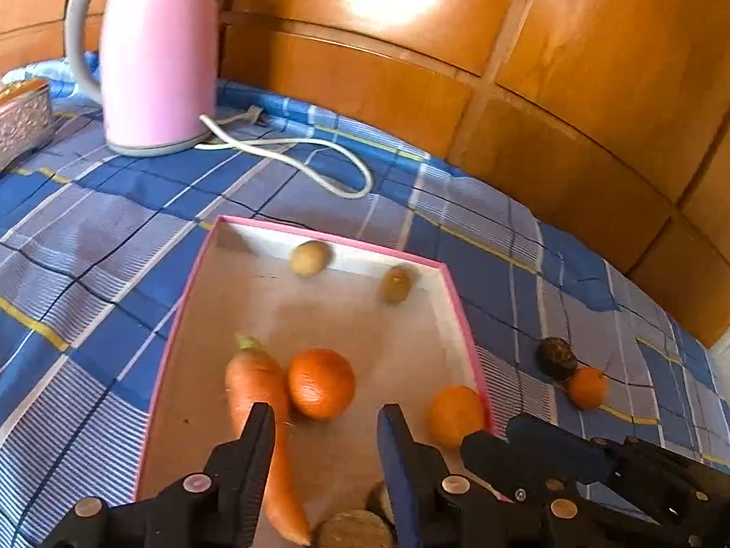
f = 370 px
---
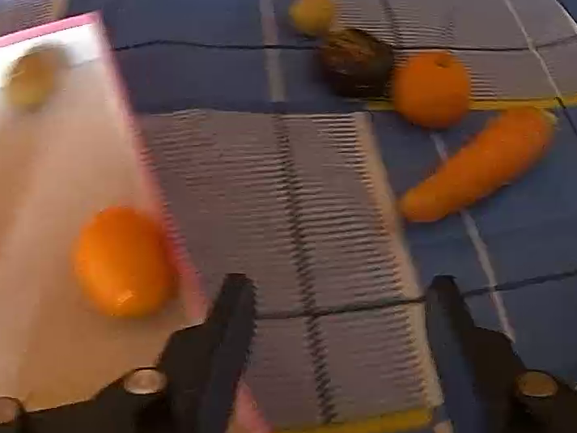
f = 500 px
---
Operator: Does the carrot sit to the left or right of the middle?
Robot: right
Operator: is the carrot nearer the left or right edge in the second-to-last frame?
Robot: left
